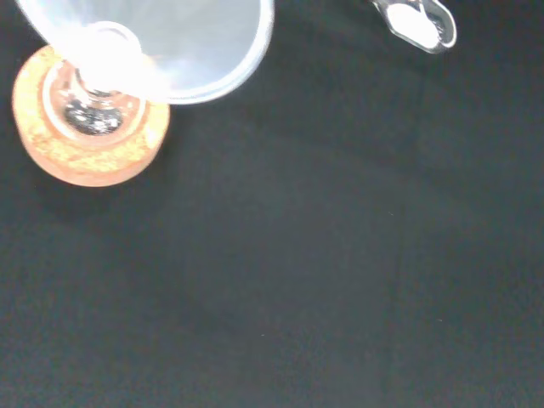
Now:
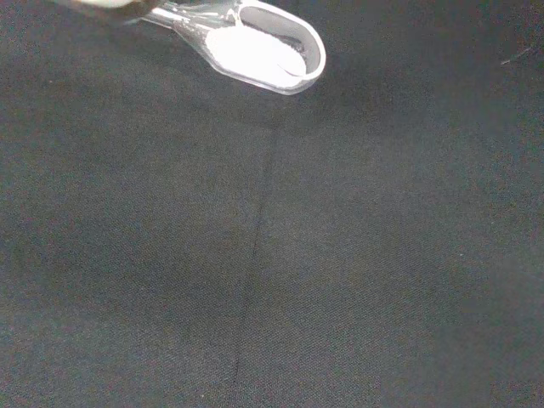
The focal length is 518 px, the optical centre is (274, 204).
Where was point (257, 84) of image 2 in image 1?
[413, 44]
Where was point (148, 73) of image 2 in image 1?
[355, 30]
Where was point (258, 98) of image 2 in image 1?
[414, 54]
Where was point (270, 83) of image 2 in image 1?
[421, 44]
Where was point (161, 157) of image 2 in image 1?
[365, 85]
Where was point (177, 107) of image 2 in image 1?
[371, 54]
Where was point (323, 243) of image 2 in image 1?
[447, 147]
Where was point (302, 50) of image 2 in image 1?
[442, 28]
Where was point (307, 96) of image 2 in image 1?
[439, 57]
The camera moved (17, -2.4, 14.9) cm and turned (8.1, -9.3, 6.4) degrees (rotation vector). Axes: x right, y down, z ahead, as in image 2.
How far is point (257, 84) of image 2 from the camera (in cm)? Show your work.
Match in image 1: (413, 44)
Lens distortion: small
Without the rotation = (413, 44) rotated by (-8.1, 9.3, -6.4) degrees = (486, 96)
Parallax in x = 486 − 257 = 229 px
Pixels from centre = 486 − 274 = 212 px
Depth = (focal length × move right − pixels from centre × move ahead) / parallax = (518 × 17 − 212 × 14.9) / 229 = (8806 − 3158.8) / 229 = 5647.2 / 229 = 24.7 cm
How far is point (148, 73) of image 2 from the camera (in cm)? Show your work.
Match in image 1: (355, 30)
Lens distortion: small
Without the rotation = (355, 30) rotated by (-8.1, 9.3, -6.4) degrees = (423, 91)
Parallax in x = 423 − 148 = 275 px
Pixels from centre = 423 − 274 = 149 px
Depth = (focal length × move right − pixels from centre × move ahead) / parallax = (518 × 17 − 149 × 14.9) / 275 = (8806 − 2220.1) / 275 = 6585.9 / 275 = 23.9 cm
